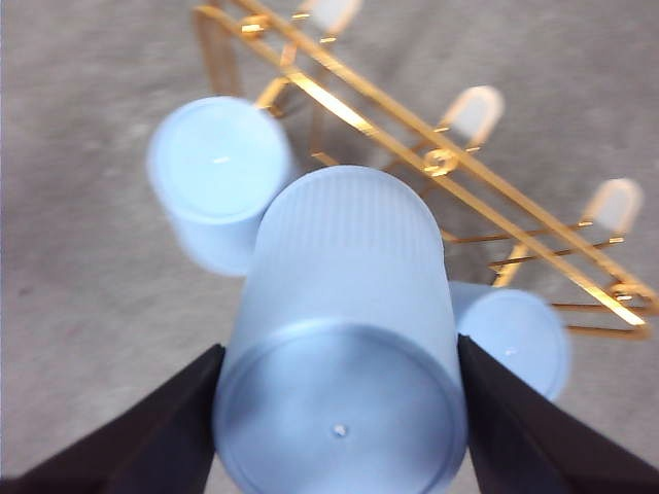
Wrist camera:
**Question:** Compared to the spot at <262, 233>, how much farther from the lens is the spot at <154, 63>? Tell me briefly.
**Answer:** That's about 205 mm.

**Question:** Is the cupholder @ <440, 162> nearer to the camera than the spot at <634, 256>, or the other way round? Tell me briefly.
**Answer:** Closer: the cupholder @ <440, 162>

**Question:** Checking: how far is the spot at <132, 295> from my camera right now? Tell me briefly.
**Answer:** Depth: 330 mm.

